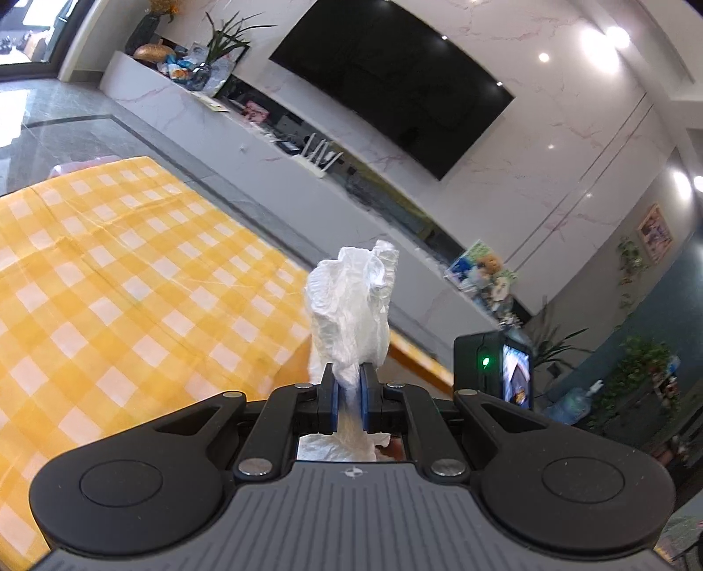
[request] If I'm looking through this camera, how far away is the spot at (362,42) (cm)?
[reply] 138.3 cm
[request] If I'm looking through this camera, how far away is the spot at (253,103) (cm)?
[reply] 168.0 cm
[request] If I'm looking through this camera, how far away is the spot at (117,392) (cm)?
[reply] 22.0 cm
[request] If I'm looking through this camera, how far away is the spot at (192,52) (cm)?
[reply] 148.0 cm
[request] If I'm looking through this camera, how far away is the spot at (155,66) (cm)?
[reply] 140.1 cm
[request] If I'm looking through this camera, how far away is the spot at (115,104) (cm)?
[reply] 142.0 cm
